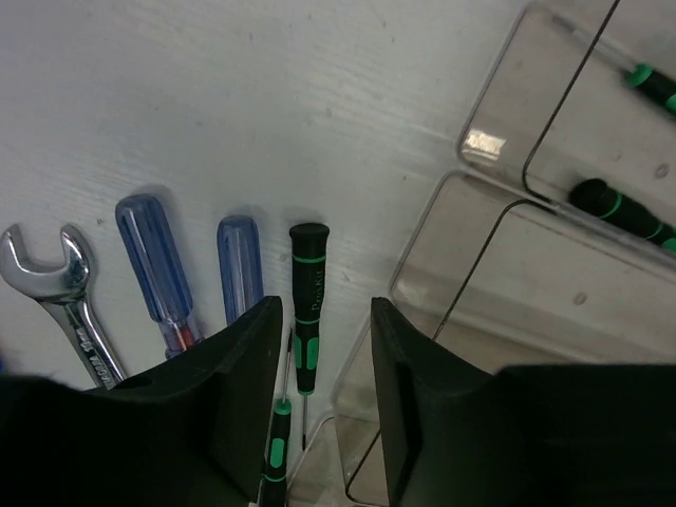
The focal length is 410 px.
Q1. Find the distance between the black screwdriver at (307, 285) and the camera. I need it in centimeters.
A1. Roughly 19.8 centimeters

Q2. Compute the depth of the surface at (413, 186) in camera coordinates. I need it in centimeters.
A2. Roughly 19.9 centimeters

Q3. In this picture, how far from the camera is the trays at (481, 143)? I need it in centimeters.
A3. Roughly 19.4 centimeters

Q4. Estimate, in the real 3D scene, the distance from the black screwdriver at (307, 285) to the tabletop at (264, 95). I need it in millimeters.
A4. Roughly 87 millimeters

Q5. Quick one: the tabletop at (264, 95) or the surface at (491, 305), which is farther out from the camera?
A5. The surface at (491, 305)

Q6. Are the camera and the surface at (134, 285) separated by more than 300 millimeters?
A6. No

